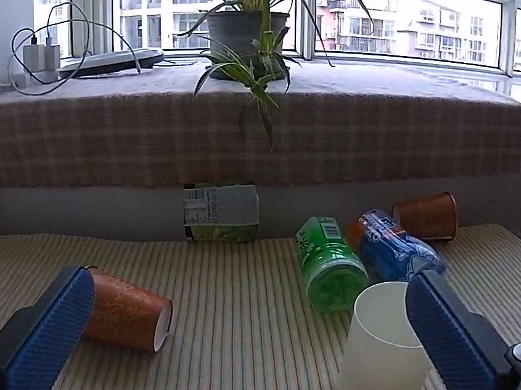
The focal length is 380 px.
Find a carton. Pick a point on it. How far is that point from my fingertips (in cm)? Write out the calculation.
Where the fingertips would meet: pixel (243, 265), depth ≈ 13.1 cm
Carton: pixel (221, 213), depth ≈ 48.2 cm
Ahead = object depth - fingertip depth = 48.2 - 13.1 = 35.1 cm
Right of the fingertips ≈ -2.9 cm
Down from the fingertips ≈ 2.5 cm
Distance = sqrt(ahead^2 + right^2 + down^2) = sqrt(35.1^2 + (-2.9)^2 + 2.5^2) = 35.3 cm
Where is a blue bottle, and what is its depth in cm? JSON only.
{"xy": [397, 252], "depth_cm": 38.4}
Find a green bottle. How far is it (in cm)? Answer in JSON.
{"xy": [328, 269], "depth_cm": 35.6}
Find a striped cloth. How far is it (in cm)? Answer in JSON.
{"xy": [232, 389], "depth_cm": 28.0}
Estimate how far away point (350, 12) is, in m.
1.292
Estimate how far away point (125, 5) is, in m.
1.209
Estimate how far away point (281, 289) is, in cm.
41.3
